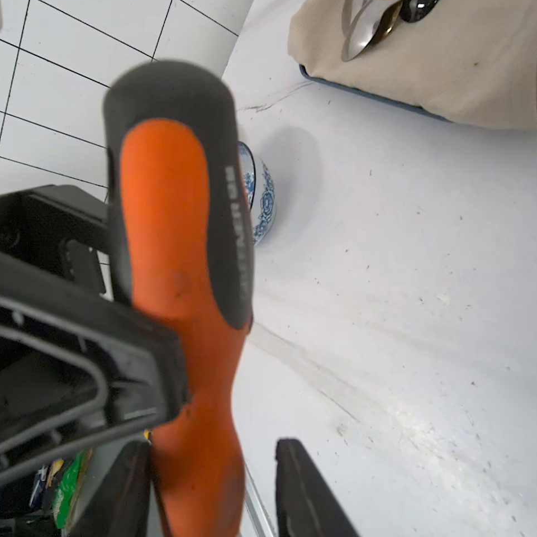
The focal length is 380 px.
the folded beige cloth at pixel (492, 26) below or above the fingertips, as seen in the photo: Above.
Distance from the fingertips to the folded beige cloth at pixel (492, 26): 26.7 cm.
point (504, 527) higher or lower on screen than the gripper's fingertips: Lower.
